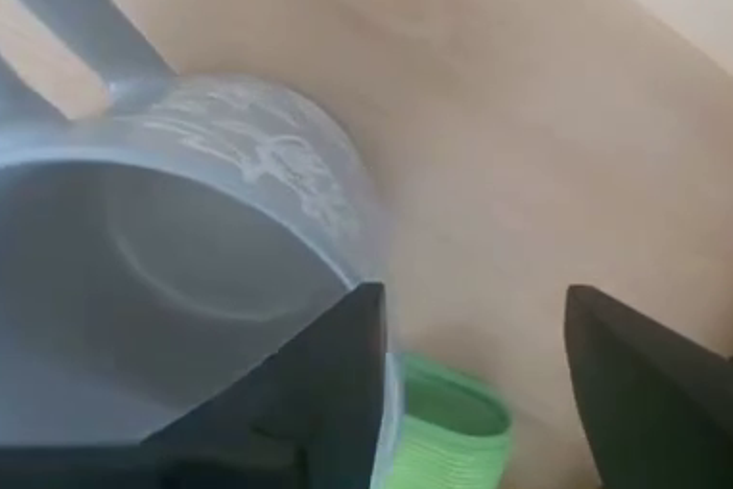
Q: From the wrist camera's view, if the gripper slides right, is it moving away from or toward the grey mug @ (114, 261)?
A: away from
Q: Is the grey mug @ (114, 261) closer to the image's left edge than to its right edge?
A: yes
